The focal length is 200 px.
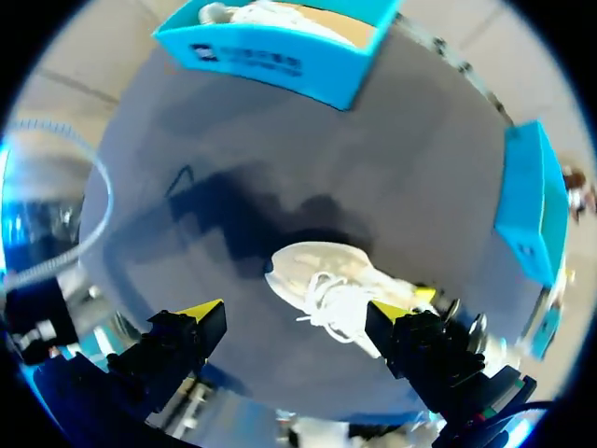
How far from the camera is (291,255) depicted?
253 millimetres

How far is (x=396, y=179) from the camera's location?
0.933ft

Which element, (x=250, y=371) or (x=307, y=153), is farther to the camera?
(x=250, y=371)

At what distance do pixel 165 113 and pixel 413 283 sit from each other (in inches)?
23.07

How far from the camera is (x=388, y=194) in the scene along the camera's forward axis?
287mm

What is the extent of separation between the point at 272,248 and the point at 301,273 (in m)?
0.081

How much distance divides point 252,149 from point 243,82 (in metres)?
0.143

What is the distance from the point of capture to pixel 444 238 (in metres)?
0.289

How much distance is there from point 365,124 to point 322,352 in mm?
412

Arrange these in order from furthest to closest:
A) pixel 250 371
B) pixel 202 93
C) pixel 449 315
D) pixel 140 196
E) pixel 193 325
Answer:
pixel 250 371 → pixel 140 196 → pixel 202 93 → pixel 449 315 → pixel 193 325

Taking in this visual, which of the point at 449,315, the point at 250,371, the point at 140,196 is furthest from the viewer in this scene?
the point at 250,371

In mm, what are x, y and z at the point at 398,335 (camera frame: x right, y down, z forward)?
(41, 43, 64)

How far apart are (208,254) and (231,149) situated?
17.9 cm

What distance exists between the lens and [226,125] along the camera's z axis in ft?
0.943

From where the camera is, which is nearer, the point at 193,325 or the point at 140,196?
the point at 193,325

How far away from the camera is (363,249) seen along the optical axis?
298 mm

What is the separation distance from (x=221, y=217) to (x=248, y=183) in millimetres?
70

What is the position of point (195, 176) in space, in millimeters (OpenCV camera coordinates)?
(-174, -89, 299)

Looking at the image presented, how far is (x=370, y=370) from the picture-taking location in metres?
0.322

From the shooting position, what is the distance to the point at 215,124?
288 mm

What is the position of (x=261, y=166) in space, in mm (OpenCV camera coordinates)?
(-55, -96, 292)

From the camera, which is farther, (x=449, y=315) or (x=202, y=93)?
(x=202, y=93)

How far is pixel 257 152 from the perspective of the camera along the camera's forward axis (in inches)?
11.43
